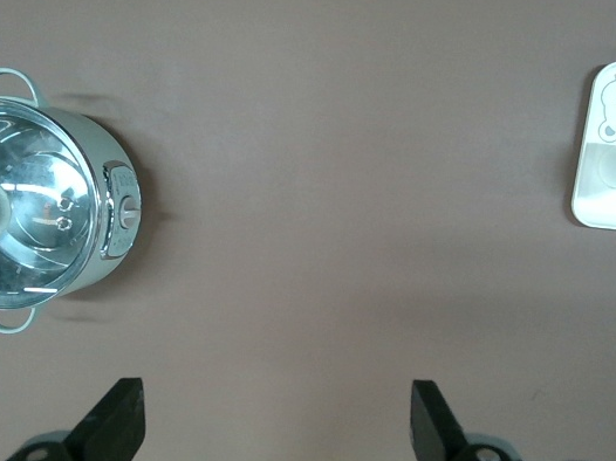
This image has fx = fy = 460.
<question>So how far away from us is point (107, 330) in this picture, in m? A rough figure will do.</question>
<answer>roughly 0.66 m</answer>
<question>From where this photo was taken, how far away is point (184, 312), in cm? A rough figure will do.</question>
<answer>roughly 66 cm</answer>
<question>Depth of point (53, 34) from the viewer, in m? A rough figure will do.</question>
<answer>roughly 0.62 m</answer>
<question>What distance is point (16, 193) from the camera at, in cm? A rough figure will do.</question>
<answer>roughly 56 cm</answer>
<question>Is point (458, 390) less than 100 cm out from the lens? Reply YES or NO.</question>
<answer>YES</answer>
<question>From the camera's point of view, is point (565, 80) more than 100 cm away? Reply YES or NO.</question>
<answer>NO</answer>
